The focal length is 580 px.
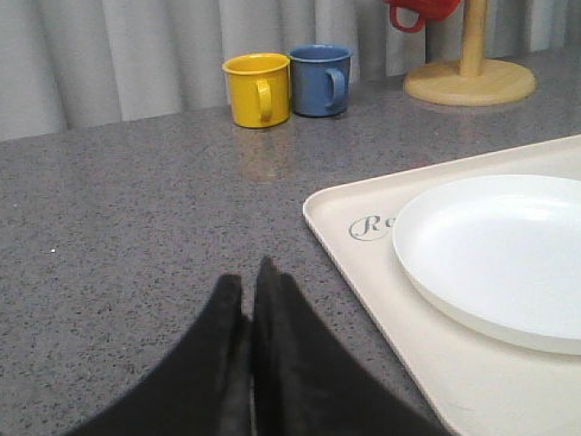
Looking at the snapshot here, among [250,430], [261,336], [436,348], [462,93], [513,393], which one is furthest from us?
[462,93]

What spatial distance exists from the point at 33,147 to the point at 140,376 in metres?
0.419

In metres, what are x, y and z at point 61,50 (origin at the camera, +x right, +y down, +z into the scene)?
(-0.267, -0.195, 0.658)

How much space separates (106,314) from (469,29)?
53.3 cm

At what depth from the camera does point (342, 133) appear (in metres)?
0.628

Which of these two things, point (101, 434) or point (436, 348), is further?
point (436, 348)

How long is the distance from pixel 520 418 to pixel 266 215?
250mm

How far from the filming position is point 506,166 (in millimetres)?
524

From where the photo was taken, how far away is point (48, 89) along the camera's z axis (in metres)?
0.664

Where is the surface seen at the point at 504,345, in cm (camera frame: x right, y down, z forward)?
(11.9, 7.0, 34.0)

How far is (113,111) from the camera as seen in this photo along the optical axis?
70.8 centimetres

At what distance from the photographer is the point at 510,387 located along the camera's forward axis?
314 mm

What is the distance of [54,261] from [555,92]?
57.1cm

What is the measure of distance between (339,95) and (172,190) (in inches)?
9.05

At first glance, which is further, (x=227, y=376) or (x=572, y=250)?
(x=572, y=250)

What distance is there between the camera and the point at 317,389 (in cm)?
7.7

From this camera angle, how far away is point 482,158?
52.5cm

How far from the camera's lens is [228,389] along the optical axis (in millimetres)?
80

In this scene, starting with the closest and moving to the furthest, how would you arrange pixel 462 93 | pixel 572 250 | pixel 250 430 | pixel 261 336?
1. pixel 250 430
2. pixel 261 336
3. pixel 572 250
4. pixel 462 93

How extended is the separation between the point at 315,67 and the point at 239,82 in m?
0.086

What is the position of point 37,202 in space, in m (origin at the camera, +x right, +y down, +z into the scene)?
(-0.237, -0.014, 0.536)

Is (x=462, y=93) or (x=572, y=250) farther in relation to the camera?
(x=462, y=93)

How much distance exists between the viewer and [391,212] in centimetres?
47.3
